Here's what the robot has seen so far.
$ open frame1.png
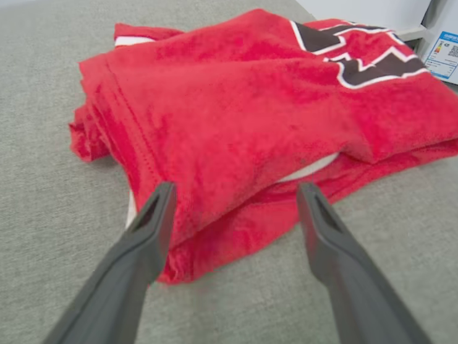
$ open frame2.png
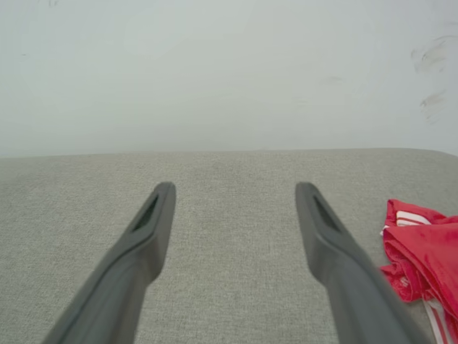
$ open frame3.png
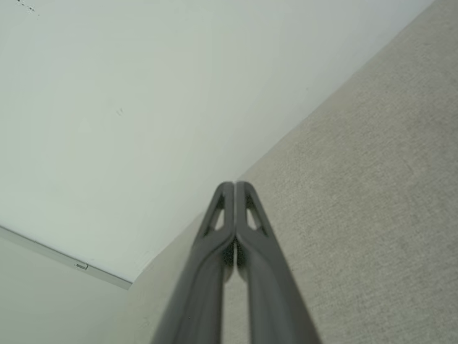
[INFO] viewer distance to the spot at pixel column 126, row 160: 31.1 inches.
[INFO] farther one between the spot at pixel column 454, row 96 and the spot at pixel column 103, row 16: The spot at pixel column 103, row 16.
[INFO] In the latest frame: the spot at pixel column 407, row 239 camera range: 8.2 inches.
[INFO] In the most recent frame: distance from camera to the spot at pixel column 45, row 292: 39.4 inches.
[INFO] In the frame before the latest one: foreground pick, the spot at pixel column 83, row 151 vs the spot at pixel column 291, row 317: The spot at pixel column 291, row 317.
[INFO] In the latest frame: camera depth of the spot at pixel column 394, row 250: 8.3 inches.
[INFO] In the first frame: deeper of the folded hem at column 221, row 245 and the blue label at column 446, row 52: The blue label.
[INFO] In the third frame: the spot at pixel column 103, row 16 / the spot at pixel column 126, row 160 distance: 13.4 inches.
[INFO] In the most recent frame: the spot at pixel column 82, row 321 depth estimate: 40.1 inches.
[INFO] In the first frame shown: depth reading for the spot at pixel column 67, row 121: 7.7 inches.
